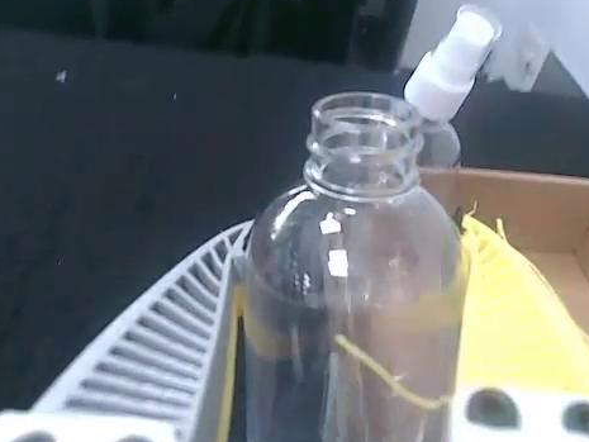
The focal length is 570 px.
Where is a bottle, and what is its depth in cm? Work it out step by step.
Location: (356, 276)
Endpoints: (246, 274), (464, 274)
Size in the image = 464 − 246 = 218 px
Real size ≈ 4.1 cm
Depth = focal length × real size ÷ size in the image = 570 × 4.1 ÷ 218 = 10.7 cm
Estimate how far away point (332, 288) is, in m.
0.101
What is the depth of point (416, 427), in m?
0.106
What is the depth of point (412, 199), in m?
0.108
